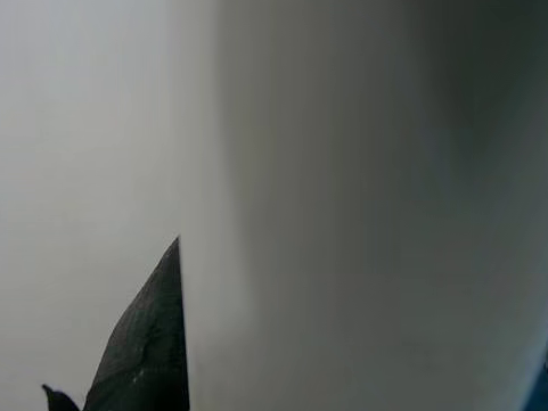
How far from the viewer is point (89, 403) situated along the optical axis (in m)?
0.07

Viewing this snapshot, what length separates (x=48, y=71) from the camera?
33.6 cm

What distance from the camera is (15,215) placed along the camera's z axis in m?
0.38

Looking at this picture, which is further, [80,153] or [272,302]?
[80,153]

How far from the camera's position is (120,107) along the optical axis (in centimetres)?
35.8

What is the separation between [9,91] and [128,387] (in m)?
0.34

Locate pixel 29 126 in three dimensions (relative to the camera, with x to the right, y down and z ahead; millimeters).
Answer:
(-191, -61, 349)

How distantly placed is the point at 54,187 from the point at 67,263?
0.07 meters

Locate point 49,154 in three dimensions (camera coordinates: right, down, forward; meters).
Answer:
(-0.180, -0.041, 0.361)

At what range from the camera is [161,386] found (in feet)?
0.21

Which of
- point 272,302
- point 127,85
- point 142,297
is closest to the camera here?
point 142,297

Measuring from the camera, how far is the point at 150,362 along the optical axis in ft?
0.22

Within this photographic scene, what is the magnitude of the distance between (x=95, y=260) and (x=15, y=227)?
0.07m

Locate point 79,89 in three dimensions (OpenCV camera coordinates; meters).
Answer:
(-0.150, -0.089, 0.346)

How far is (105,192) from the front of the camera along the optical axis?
0.38 m

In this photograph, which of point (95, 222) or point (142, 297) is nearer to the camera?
point (142, 297)

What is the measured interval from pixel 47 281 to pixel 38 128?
0.453 ft

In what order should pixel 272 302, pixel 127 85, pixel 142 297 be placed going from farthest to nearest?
pixel 127 85, pixel 272 302, pixel 142 297

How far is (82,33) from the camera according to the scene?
330mm

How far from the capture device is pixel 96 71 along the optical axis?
1.126ft

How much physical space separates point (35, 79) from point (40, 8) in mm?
51
